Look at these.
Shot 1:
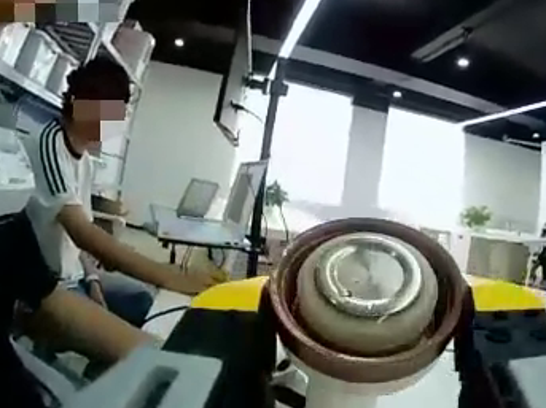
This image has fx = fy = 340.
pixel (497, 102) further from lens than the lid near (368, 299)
Yes.

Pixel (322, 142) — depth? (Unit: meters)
Estimated at 4.80 m.

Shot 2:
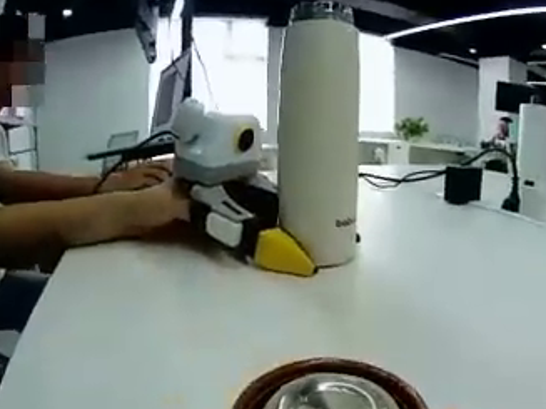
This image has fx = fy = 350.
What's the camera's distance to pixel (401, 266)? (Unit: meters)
Estimated at 0.27 m.

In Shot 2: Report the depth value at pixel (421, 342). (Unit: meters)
The camera is 0.16 m from pixel (421, 342).

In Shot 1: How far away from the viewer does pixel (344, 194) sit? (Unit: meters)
About 4.85 m.

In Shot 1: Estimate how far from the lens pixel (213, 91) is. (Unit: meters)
It's about 4.52 m away.

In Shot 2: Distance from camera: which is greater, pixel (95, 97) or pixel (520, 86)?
Farther: pixel (95, 97)

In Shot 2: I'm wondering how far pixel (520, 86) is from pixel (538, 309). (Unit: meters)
It's about 3.99 m.

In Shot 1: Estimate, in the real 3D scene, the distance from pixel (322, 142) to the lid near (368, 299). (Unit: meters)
Straight line: 4.86 m.

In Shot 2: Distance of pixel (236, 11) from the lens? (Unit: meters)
Somewhere near 4.46 m.

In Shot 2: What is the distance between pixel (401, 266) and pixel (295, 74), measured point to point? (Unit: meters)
That's roughly 0.17 m.

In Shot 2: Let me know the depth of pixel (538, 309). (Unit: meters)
That's 0.18 m.

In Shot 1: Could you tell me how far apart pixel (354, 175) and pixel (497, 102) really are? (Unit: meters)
~2.61 m

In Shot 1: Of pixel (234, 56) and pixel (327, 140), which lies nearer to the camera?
Should be pixel (234, 56).

